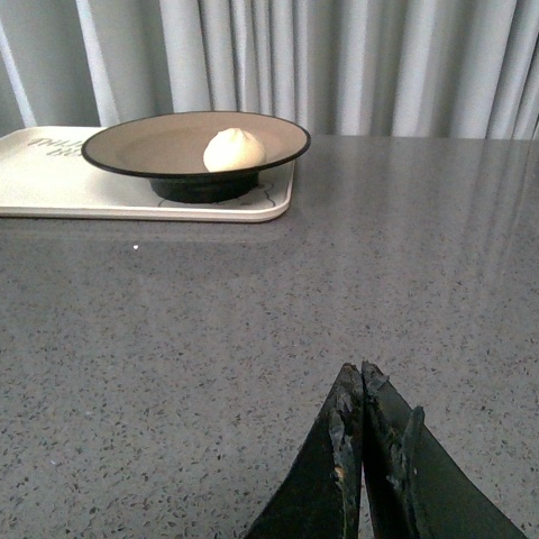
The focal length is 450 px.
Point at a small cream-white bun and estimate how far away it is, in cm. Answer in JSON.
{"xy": [234, 148], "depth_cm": 40.6}
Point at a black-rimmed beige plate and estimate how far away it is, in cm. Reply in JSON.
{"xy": [161, 148], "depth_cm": 50.3}
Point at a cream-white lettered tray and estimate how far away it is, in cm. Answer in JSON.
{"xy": [32, 173], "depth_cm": 51.0}
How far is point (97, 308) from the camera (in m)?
0.297
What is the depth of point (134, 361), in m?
0.255
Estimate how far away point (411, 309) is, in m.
0.304
